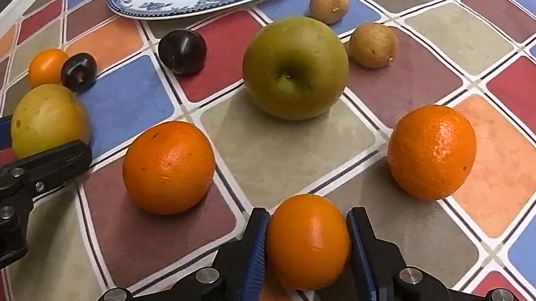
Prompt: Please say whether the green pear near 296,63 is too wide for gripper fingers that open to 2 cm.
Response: yep

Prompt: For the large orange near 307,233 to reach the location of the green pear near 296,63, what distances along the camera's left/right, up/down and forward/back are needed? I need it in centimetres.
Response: left 0.5 cm, then up 6.1 cm, then forward 3.1 cm

